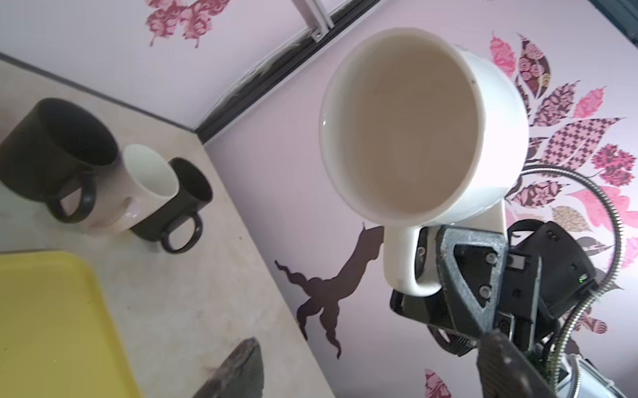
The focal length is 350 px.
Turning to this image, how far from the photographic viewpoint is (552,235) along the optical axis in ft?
0.947

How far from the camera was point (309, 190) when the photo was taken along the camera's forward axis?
2.908 feet

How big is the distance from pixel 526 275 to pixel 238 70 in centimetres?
82.5

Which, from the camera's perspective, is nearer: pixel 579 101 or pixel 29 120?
pixel 29 120

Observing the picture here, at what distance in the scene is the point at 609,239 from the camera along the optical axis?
2.146ft

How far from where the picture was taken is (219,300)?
24.96 inches

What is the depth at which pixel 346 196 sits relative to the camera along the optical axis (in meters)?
0.166

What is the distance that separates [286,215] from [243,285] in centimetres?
22.9

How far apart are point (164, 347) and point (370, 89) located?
1.468 feet

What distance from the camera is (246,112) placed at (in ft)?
3.163

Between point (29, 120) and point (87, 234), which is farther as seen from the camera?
point (87, 234)

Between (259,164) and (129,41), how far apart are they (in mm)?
376

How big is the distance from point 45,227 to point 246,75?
0.589 m

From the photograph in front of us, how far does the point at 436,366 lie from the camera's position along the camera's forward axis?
0.758 meters

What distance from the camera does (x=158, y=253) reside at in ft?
1.897

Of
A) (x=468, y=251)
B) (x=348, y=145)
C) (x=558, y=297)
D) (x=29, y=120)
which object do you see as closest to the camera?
(x=348, y=145)

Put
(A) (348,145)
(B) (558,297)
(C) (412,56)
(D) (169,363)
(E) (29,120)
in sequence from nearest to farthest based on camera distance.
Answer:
(C) (412,56), (A) (348,145), (B) (558,297), (E) (29,120), (D) (169,363)

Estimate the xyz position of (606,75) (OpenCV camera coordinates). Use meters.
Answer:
(0.640, -0.255, 0.666)

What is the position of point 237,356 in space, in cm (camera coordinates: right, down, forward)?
(-1.8, 3.4, 9.0)

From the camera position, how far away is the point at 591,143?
0.672 m

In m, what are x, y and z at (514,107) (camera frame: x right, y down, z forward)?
(0.091, -0.040, 0.147)

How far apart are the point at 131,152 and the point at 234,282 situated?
0.992 ft

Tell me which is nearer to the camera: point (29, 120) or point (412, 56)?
point (412, 56)
